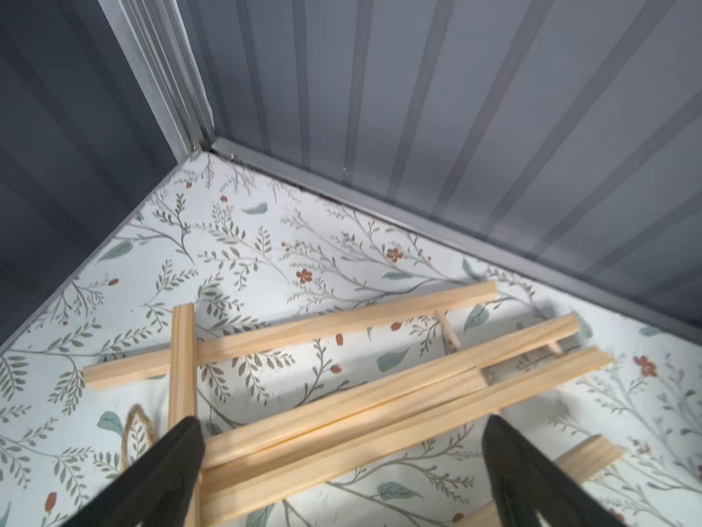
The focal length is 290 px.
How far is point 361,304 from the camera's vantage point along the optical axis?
0.883ft

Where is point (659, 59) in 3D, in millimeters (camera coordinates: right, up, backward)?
(184, 114, -182)

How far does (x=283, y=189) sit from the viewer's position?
1.073 feet

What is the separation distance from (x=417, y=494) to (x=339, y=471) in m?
0.070

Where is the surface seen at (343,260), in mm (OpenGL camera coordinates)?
(-7, 3, -291)

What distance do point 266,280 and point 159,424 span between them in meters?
0.129

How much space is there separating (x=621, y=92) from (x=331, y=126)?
8.89 inches

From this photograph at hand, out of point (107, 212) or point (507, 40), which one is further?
point (107, 212)

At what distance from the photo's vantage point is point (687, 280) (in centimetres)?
28.5

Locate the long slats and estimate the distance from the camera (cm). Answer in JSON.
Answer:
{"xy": [342, 410], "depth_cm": 20.9}

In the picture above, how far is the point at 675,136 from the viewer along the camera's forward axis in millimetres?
208

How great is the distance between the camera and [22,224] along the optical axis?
254 mm

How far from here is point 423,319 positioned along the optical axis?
26.8 centimetres

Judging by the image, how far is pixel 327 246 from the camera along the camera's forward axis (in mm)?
297

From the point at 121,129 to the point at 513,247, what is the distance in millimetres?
445

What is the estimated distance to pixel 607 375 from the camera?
26.2 cm

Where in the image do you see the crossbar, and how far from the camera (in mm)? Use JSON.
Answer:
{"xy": [182, 366], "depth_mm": 196}

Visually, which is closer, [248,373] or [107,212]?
[248,373]

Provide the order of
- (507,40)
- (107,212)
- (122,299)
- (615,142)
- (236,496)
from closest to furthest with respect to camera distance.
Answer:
(236,496) < (507,40) < (615,142) < (122,299) < (107,212)
